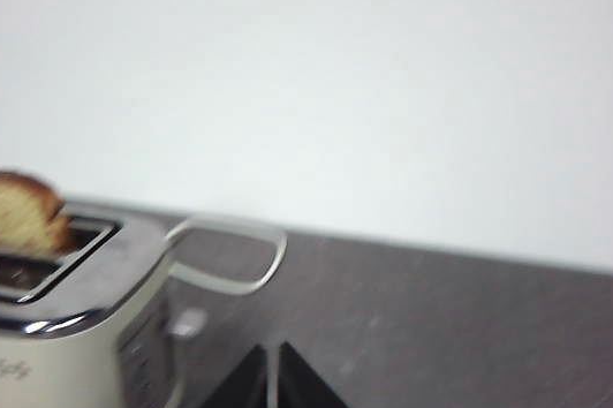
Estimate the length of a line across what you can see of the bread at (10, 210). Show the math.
Physical span ~ 6.0 cm
Edges: (6, 248), (15, 173)
Span in the image = sqrt((15 - 6)**2 + (248 - 173)**2) = 76 px
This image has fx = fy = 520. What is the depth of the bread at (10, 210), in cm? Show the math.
Distance = focal length * physical span / span in the image = 520 * 6.0 / 76 = 41.1 cm
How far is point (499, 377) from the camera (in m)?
0.53
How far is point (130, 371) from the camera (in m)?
0.37
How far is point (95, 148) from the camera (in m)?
0.86
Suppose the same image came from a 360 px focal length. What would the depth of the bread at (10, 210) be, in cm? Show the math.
Distance = focal length * physical span / span in the image = 360 * 6.0 / 76 = 28.4 cm
